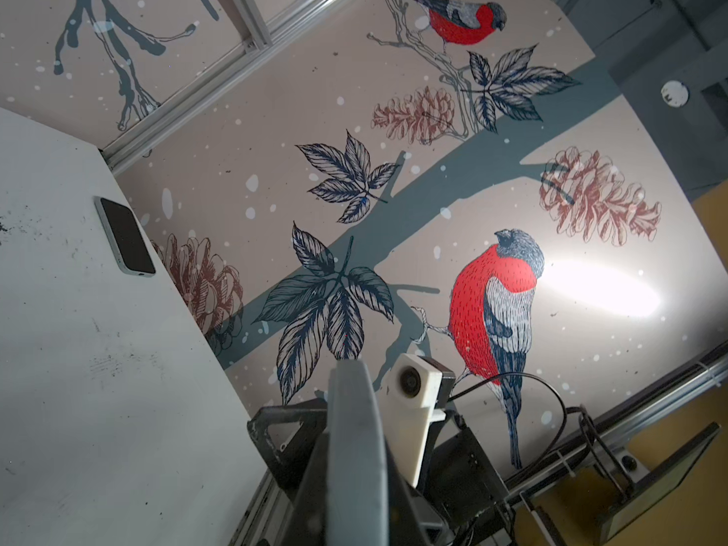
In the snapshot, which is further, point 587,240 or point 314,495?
point 587,240

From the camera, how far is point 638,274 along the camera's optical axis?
0.681 m

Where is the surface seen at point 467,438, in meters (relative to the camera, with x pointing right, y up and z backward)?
(0.092, -0.138, -0.312)

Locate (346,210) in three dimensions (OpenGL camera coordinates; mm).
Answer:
(-38, 124, -698)

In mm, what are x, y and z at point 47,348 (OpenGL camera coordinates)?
(-367, -81, -374)

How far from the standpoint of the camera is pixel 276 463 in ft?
0.809

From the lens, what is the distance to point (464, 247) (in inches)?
26.99

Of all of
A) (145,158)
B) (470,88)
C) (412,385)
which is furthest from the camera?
(145,158)

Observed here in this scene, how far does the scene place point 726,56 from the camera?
1607 millimetres

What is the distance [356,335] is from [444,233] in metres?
0.270

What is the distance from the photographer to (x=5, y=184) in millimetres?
425

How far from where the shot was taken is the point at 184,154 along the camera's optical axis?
2.372 feet

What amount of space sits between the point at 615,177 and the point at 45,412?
3.063 feet

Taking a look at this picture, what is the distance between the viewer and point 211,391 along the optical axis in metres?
0.602

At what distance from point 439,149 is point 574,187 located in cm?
27.0

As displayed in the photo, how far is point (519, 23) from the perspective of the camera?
0.663 meters

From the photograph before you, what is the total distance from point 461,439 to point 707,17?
326.2 cm

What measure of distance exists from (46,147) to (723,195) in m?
2.122

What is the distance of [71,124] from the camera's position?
603mm

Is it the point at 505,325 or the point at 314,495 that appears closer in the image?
the point at 314,495

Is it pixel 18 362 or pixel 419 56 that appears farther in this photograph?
pixel 419 56

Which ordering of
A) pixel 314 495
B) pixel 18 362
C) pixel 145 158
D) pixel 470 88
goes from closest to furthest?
pixel 314 495
pixel 18 362
pixel 470 88
pixel 145 158

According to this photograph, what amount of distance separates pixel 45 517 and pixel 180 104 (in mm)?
690
